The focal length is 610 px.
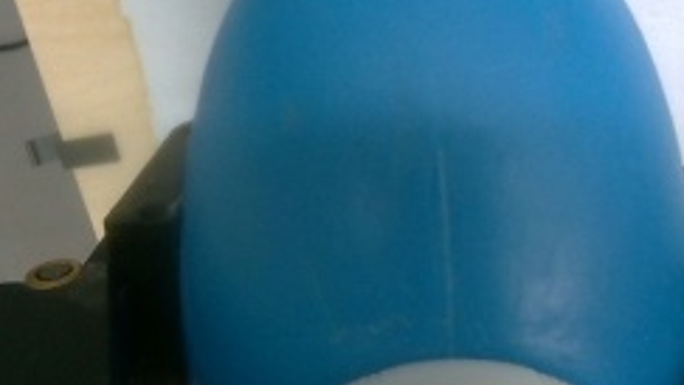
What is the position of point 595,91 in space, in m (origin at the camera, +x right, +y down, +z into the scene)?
(0.030, -0.012, 0.071)

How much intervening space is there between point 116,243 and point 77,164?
40.5 cm

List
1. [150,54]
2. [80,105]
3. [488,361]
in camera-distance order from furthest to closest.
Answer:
[80,105]
[150,54]
[488,361]

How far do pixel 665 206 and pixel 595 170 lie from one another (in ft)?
0.036

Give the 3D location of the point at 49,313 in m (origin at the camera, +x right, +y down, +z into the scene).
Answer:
(-0.031, 0.013, 0.067)

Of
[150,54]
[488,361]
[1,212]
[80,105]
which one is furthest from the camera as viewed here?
[1,212]

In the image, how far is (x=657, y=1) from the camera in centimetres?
34.8

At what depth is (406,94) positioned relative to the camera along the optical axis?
6.9 centimetres

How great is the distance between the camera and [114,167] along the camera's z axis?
0.442 m

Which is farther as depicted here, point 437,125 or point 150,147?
point 150,147

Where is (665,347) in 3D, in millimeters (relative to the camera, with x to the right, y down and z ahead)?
(35, 17, 68)

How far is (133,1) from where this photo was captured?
0.379 metres

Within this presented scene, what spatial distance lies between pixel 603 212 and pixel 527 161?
0.010m

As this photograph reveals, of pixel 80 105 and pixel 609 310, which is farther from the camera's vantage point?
pixel 80 105

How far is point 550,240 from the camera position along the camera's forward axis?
0.065 metres

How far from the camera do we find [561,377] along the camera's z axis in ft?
0.205

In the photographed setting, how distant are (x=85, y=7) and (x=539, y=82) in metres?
0.396

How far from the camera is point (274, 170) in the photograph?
7.0cm

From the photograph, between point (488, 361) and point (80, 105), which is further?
point (80, 105)

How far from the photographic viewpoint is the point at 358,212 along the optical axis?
0.219 feet

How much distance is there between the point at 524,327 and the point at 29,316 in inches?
2.04

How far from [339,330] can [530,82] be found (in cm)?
3.5

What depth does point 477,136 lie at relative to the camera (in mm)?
67
